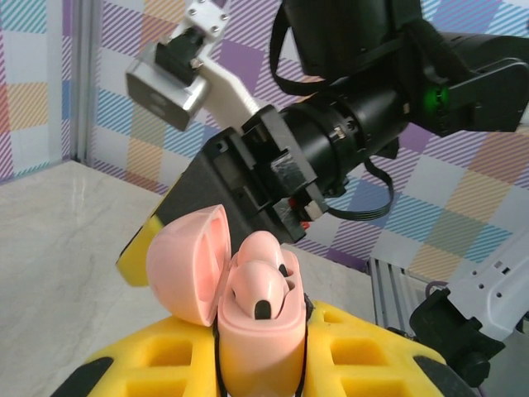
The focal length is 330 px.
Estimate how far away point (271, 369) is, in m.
0.066
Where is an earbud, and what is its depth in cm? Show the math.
Pixel: (259, 287)
Edges: (259, 260), (259, 318)
Size in the image = 318 - 260 = 58 px
True size: about 1.2 cm
Depth = focal length * true size / size in the image = 330 * 1.2 / 58 = 6.8 cm
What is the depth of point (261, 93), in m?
0.659
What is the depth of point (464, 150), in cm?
60.5
